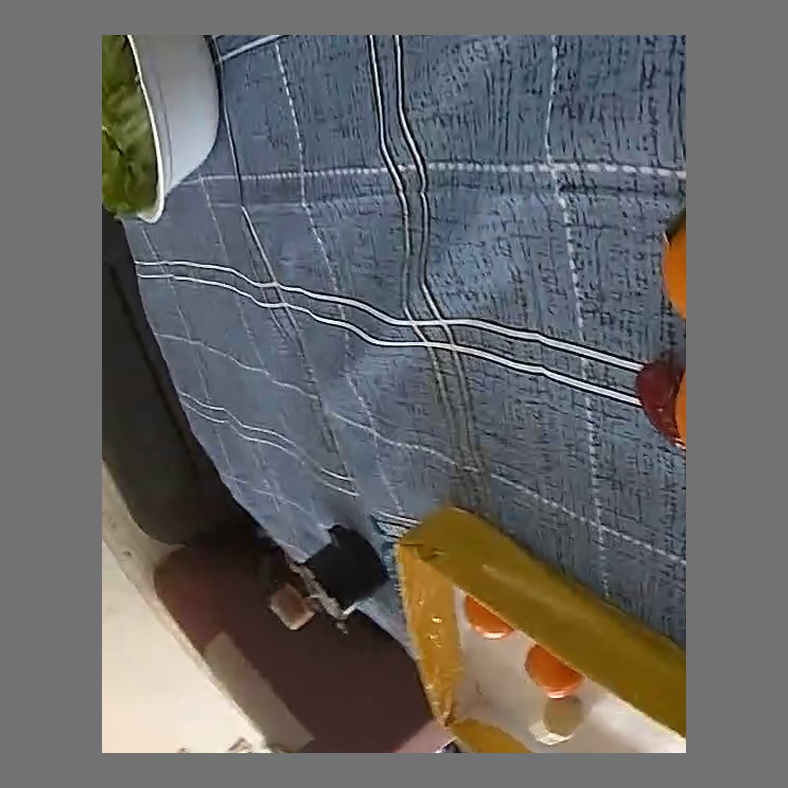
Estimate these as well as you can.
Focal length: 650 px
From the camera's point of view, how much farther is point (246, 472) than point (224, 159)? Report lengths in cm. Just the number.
28.2
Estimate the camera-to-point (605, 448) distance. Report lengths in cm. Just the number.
24.0
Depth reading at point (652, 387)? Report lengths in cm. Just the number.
19.1
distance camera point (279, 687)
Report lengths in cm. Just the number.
145.9
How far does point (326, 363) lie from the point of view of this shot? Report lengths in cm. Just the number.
39.4
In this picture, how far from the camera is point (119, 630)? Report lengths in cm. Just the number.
191.3
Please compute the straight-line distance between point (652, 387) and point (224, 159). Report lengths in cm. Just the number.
30.0
